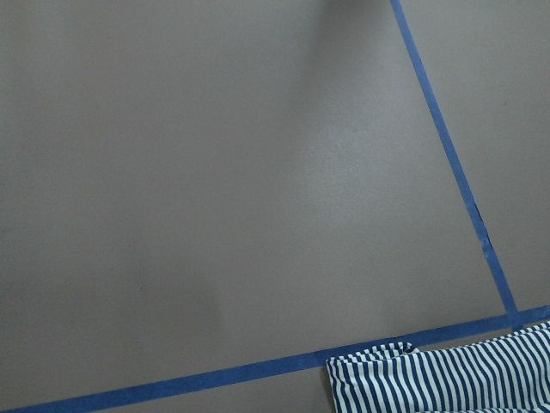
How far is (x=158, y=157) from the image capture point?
31.1 cm

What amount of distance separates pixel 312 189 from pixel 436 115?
0.456 ft

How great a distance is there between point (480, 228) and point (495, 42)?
0.680 feet

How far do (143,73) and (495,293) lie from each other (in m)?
0.332

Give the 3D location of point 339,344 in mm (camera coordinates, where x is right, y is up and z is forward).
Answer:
(44, -93, 275)

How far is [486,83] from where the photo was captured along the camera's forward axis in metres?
0.378

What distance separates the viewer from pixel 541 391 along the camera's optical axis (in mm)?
278

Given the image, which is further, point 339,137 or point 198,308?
point 339,137

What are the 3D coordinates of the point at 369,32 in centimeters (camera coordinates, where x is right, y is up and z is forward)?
(9.0, 17.0, 38.5)

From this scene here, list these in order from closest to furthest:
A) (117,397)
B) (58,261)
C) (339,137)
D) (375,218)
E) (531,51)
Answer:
(117,397)
(58,261)
(375,218)
(339,137)
(531,51)

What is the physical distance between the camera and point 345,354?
27.4 cm

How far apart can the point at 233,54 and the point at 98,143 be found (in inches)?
5.51

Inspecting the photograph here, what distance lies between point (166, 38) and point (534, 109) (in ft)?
1.132

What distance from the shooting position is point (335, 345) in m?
0.275

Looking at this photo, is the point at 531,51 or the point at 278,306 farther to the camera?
the point at 531,51

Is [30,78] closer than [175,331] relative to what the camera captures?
No

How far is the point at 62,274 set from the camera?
0.271m

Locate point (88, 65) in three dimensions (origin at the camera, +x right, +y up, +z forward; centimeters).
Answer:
(-15.6, 11.9, 33.3)

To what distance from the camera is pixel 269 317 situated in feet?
0.907

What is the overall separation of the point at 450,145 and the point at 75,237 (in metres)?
0.309

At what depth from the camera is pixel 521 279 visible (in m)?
0.308

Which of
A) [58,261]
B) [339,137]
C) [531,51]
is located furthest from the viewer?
[531,51]

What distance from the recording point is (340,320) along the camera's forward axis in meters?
0.281
